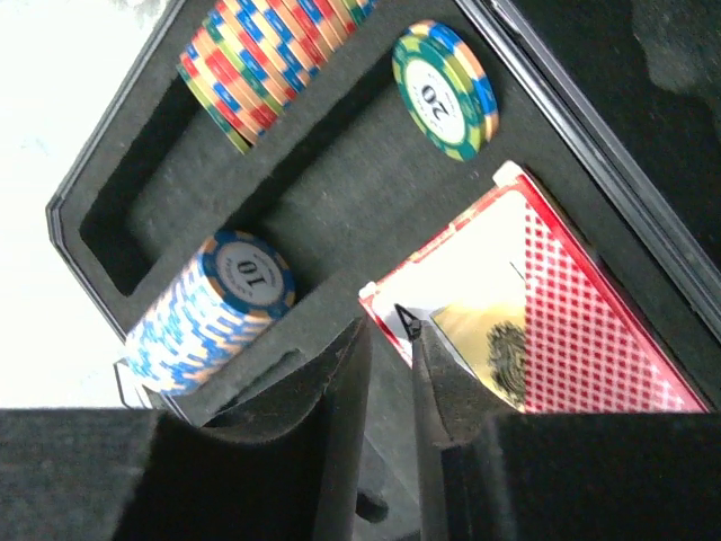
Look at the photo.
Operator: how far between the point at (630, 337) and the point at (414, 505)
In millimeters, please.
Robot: Just about 117 mm.
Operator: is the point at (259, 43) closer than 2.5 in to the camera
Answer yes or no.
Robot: No
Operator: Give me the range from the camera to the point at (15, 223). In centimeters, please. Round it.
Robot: 34 cm or so.
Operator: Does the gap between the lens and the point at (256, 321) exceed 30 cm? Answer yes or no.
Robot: No
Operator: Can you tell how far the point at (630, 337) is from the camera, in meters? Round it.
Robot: Somewhere near 0.12 m.
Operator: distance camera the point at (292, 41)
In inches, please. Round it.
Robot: 6 in from the camera.
